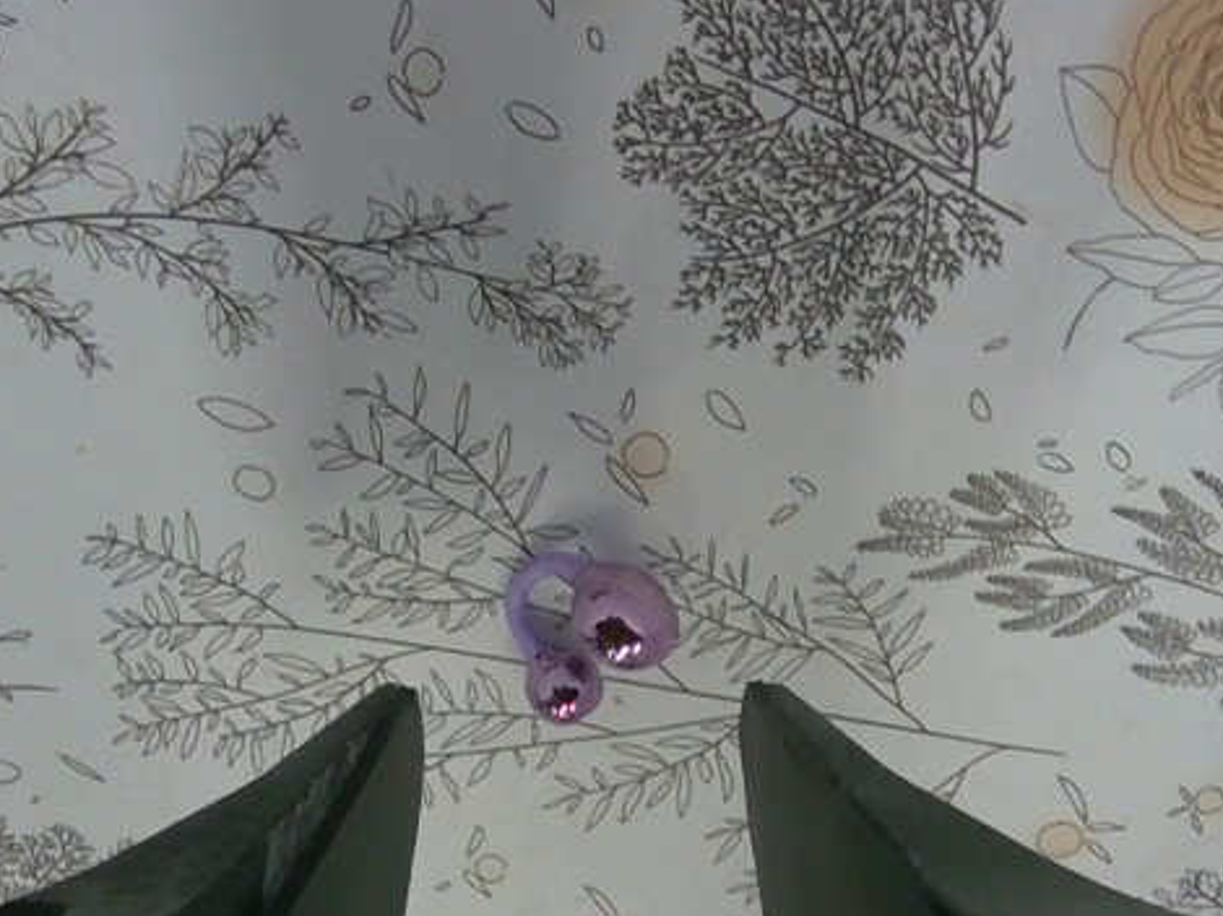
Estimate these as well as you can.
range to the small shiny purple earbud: 0.181 m.
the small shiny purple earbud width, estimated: 0.025 m.
